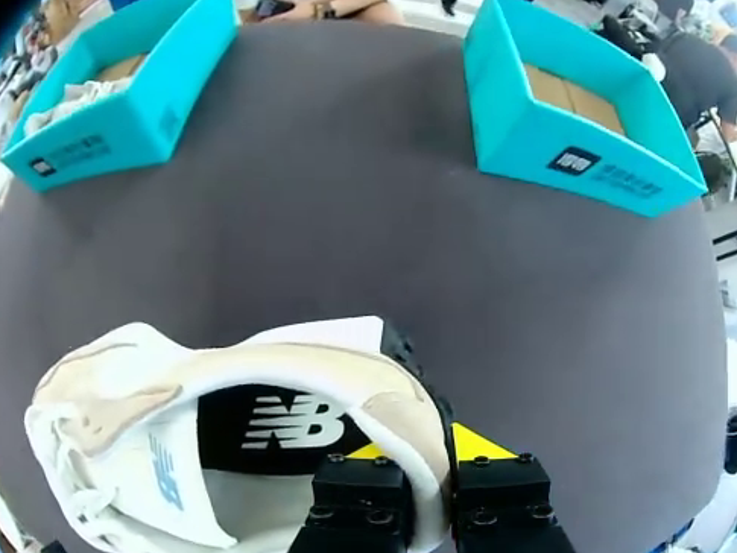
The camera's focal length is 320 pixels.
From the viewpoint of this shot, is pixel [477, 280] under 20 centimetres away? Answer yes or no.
No.

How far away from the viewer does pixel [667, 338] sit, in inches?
Pixel [667, 338] sits about 13.6 inches away.

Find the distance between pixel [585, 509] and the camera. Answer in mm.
About 269 millimetres.

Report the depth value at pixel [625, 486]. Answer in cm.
It's 27.8 centimetres away.

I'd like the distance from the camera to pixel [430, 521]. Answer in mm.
The depth is 77 millimetres.

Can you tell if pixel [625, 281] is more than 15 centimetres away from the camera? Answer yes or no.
Yes.

